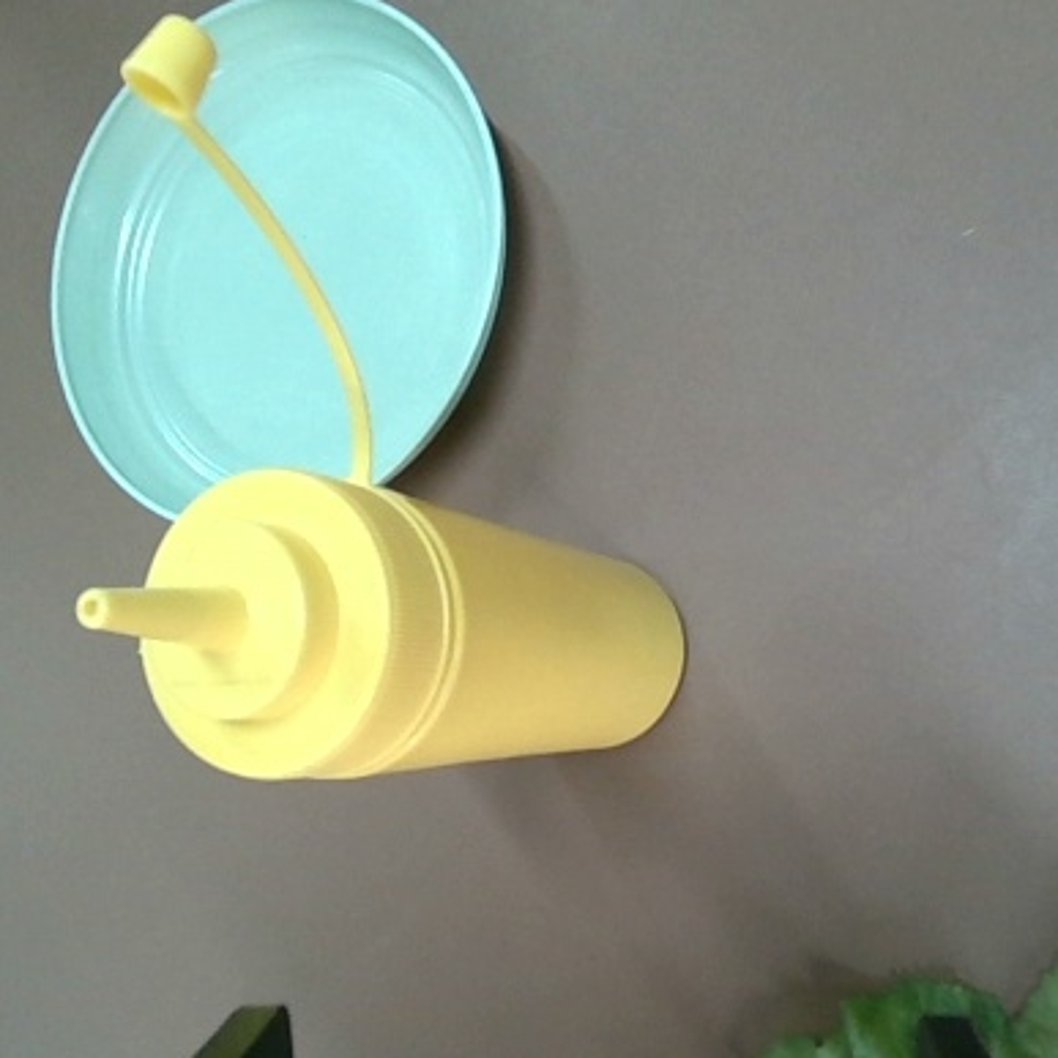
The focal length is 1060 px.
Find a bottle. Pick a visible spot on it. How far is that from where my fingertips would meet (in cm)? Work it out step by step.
Where the fingertips would meet: pixel (615, 1040), depth ≈ 16.4 cm
Bottle: pixel (419, 660), depth ≈ 20.5 cm
Ahead = object depth - fingertip depth = 20.5 - 16.4 = 4.1 cm
Right of the fingertips ≈ -4.1 cm
Down from the fingertips ≈ -5.9 cm
Straight-line distance = √(ahead² + right² + down²) = √(4.1² + (-4.1)² + (-5.9)²) = 8.3 cm
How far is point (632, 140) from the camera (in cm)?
36.1
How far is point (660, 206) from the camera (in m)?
0.356
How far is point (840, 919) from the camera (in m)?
0.330
